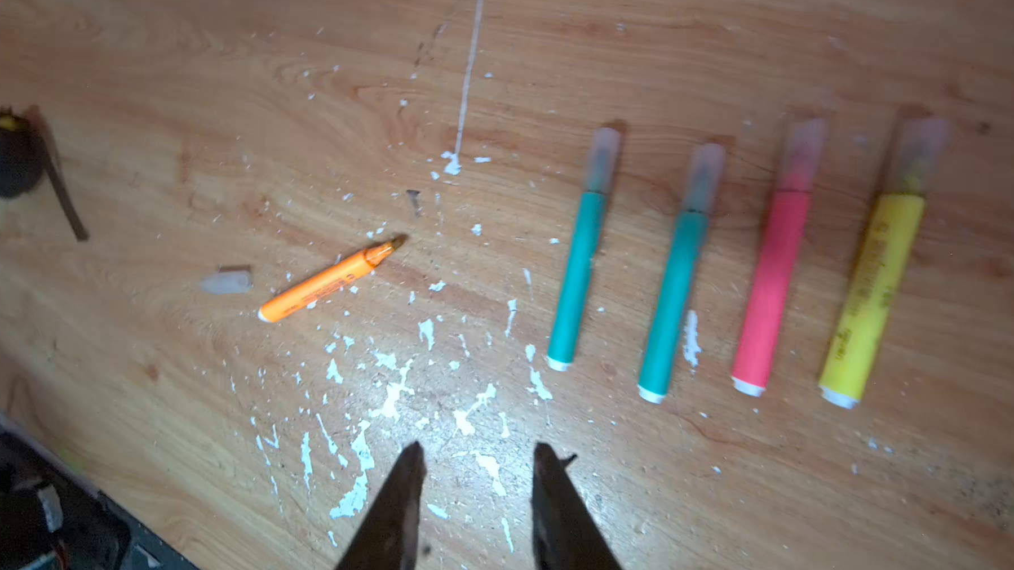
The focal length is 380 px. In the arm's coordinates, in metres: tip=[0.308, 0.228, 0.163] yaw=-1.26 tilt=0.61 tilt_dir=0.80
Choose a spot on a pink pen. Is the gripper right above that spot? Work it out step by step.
Pink pen: at (805, 140)
Spot straight below the gripper: (545, 351)
Gap right in the picture: about 0.133 m
Gap up in the picture: about 0.107 m
Picture right, in the arm's axes = (cos(yaw), sin(yaw)) = (cos(-1.26), sin(-1.26)) = (0.306, -0.952)
Picture up, in the arm's axes = (-sin(yaw), cos(yaw)) = (0.952, 0.306)
Move = gap right * picture right + gap up * picture up = 0.133 * (0.306, -0.952) + 0.107 * (0.952, 0.306) = (0.143, -0.094) m
Target = tip + move = (0.308, 0.228) + (0.143, -0.094) = (0.451, 0.134) m
Length of the move = sqrt(0.143^2 + (-0.094)^2) = 0.171 m
Lined up (within 0.02 m)? 0.171 >= 0.02, so no
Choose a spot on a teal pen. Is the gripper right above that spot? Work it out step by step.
Teal pen: at (708, 161)
Spot straight below the gripper: (545, 351)
Gap right in the picture: about 0.089 m
Gap up in the picture: about 0.101 m
Picture right, in the arm's axes = (cos(yaw), sin(yaw)) = (cos(-1.26), sin(-1.26)) = (0.306, -0.952)
Picture up, in the arm's axes = (-sin(yaw), cos(yaw)) = (0.952, 0.306)
Move = gap right * picture right + gap up * picture up = 0.089 * (0.306, -0.952) + 0.101 * (0.952, 0.306) = (0.123, -0.054) m
Target = tip + move = (0.308, 0.228) + (0.123, -0.054) = (0.431, 0.174) m
Length of the move = sqrt(0.123^2 + (-0.054)^2) = 0.134 m
Lined up (within 0.02 m)? 0.134 >= 0.02, so no
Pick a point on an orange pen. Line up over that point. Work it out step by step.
Orange pen: at (298, 297)
Spot straight below the gripper: (545, 351)
Gap right in the picture: about -0.173 m
Gap up in the picture: about 0.029 m
Picture right, in the arm's axes = (cos(yaw), sin(yaw)) = (cos(-1.26), sin(-1.26)) = (0.306, -0.952)
Picture up, in the arm's axes = (-sin(yaw), cos(yaw)) = (0.952, 0.306)
Move = gap right * picture right + gap up * picture up = -0.173 * (0.306, -0.952) + 0.029 * (0.952, 0.306) = (-0.025, 0.174) m
Target = tip + move = (0.308, 0.228) + (-0.025, 0.174) = (0.283, 0.402) m
Length of the move = sqrt((-0.025)^2 + 0.174^2) = 0.176 m
Lined up before moving (within 0.02 m)? 0.176 >= 0.02, so no
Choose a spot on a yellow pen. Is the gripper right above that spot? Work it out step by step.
Yellow pen: at (899, 206)
Spot straight below the gripper: (545, 351)
Gap right in the picture: about 0.168 m
Gap up in the picture: about 0.073 m
Picture right, in the arm's axes = (cos(yaw), sin(yaw)) = (cos(-1.26), sin(-1.26)) = (0.306, -0.952)
Picture up, in the arm's axes = (-sin(yaw), cos(yaw)) = (0.952, 0.306)
Move = gap right * picture right + gap up * picture up = 0.168 * (0.306, -0.952) + 0.073 * (0.952, 0.306) = (0.121, -0.138) m
Target = tip + move = (0.308, 0.228) + (0.121, -0.138) = (0.429, 0.090) m
Length of the move = sqrt(0.121^2 + (-0.138)^2) = 0.184 m
Lined up (within 0.02 m)? 0.184 >= 0.02, so no
